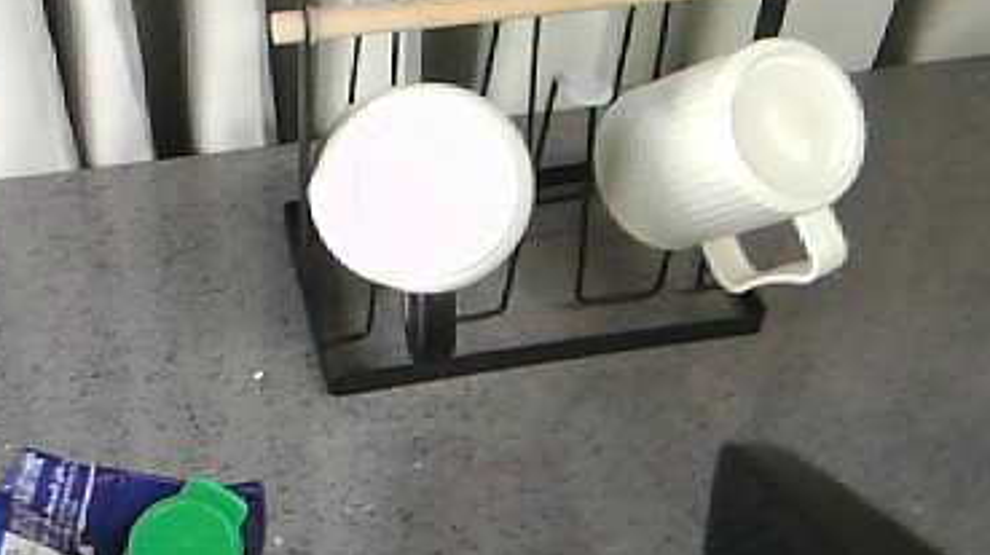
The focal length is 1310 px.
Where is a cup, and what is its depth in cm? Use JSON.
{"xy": [733, 146], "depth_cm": 55.9}
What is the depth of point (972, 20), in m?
0.85
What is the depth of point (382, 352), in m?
0.66
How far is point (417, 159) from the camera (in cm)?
54.9
